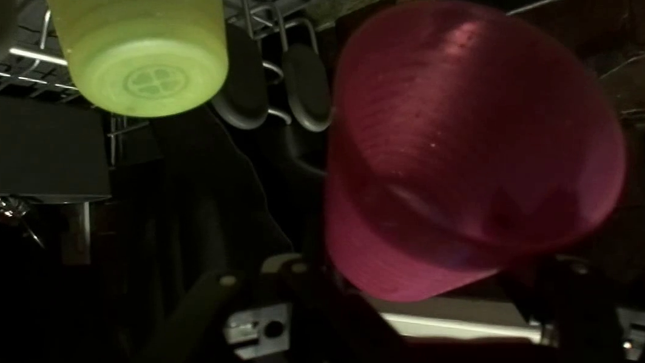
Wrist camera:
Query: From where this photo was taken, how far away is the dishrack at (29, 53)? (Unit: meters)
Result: Roughly 0.355 m.
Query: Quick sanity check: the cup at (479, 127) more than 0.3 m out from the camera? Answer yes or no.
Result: No.
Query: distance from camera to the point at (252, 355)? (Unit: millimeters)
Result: Looks like 118 mm.
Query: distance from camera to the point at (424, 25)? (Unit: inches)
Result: Maybe 4.9 in.
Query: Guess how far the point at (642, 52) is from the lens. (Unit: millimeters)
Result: About 272 mm.
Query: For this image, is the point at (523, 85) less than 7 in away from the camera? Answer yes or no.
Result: Yes.
